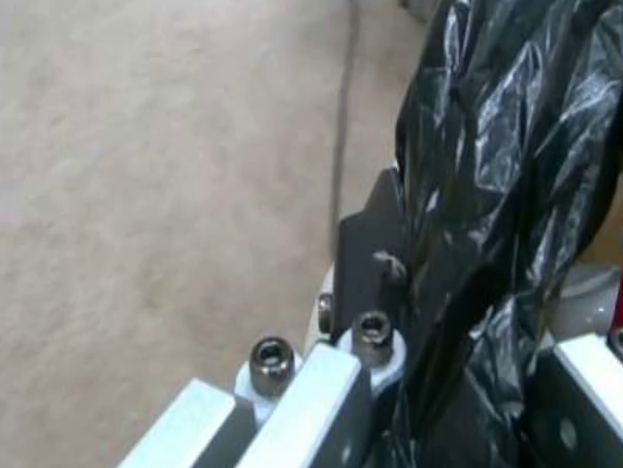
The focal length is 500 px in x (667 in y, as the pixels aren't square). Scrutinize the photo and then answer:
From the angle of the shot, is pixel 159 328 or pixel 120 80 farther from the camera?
pixel 120 80

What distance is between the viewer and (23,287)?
0.597 metres

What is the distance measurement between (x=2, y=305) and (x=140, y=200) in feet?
0.560

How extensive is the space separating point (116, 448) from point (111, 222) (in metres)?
0.229

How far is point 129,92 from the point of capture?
2.568ft

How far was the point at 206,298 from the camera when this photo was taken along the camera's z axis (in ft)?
1.917

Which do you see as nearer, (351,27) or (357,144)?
(357,144)

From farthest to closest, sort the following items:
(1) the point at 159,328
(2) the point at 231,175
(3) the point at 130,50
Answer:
(3) the point at 130,50
(2) the point at 231,175
(1) the point at 159,328

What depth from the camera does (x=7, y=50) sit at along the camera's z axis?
853mm

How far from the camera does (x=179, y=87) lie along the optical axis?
2.579ft

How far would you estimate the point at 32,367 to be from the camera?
54.4 centimetres

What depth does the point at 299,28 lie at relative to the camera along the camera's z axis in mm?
861

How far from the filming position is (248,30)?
864 millimetres

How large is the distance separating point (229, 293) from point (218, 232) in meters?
0.073

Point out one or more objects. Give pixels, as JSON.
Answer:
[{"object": "black bag liner", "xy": [513, 86]}]

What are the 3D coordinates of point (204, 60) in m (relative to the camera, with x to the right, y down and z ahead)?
(-0.171, -0.210, 0.821)

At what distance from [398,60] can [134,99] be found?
40.9 centimetres

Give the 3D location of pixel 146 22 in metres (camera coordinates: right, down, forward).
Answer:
(-0.285, -0.276, 0.886)
